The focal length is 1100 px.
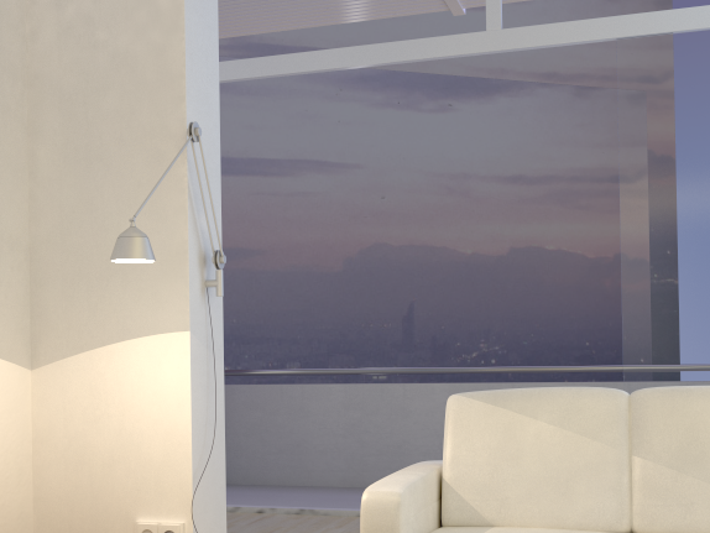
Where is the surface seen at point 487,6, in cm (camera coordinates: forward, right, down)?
(663, 77, -151)

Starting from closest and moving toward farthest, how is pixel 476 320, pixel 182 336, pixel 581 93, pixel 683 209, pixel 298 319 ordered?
pixel 182 336, pixel 683 209, pixel 298 319, pixel 476 320, pixel 581 93

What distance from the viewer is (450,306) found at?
12.0 metres

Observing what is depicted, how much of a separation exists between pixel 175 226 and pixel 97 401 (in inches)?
30.1

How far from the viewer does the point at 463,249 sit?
12145 mm

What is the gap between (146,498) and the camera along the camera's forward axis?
4.20 metres

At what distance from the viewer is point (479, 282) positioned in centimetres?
1220

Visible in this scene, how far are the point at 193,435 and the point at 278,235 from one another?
7125 mm

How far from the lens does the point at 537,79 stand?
13229 millimetres

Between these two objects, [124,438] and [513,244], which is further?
[513,244]

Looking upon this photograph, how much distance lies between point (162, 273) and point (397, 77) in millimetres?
8075

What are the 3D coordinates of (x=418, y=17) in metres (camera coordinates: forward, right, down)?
(12.63, 0.70, -2.77)

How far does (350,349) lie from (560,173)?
3.29m

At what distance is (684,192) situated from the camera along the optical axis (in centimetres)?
629

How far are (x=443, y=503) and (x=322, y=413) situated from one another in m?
4.02

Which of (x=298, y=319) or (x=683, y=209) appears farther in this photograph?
(x=298, y=319)

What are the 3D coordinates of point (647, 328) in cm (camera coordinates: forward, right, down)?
(629, 163, 35)

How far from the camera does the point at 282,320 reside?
440 inches

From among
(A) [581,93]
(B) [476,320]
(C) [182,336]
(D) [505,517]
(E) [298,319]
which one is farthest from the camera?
(A) [581,93]

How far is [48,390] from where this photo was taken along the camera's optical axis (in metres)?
4.34

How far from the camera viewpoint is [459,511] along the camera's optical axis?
386cm

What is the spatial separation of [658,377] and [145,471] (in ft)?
10.6

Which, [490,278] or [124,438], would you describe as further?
[490,278]
